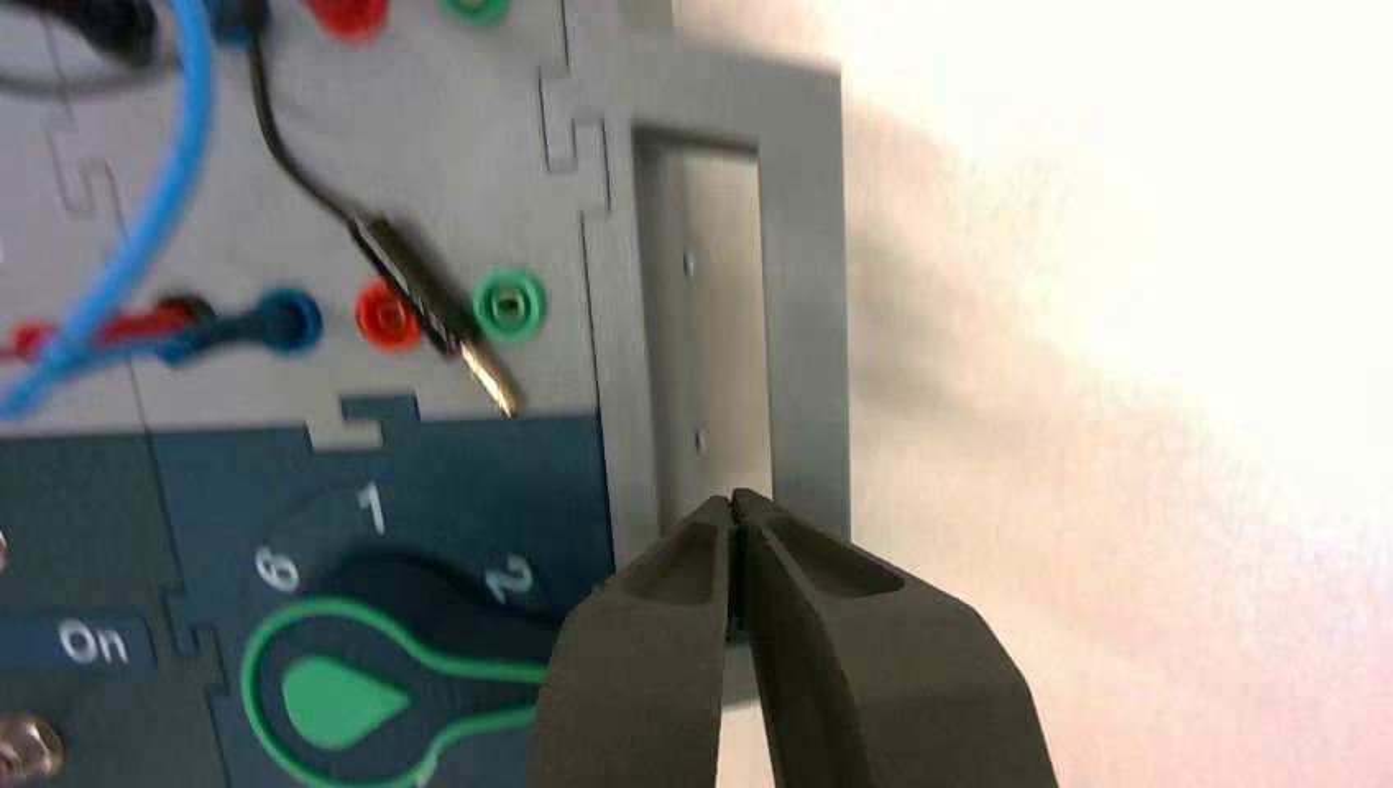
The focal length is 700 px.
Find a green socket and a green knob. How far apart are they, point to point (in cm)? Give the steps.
Green socket: pixel (511, 302), depth ≈ 13.6 cm
Green knob: pixel (335, 698), depth ≈ 13.3 cm
Offset across the image ≈ 8.3 cm
Depth offset = 13.6 - 13.3 = 0.3 cm
Total distance = sqrt(offset across the image^2 + depth offset^2) = sqrt(8.3^2 + 0.3^2) = 8.3 cm
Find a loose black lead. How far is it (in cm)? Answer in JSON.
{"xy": [419, 302], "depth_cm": 13.0}
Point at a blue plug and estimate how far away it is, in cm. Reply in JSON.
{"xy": [276, 320], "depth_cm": 13.7}
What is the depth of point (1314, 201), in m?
0.19
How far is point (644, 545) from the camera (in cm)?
14.1
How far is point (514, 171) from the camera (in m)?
0.13
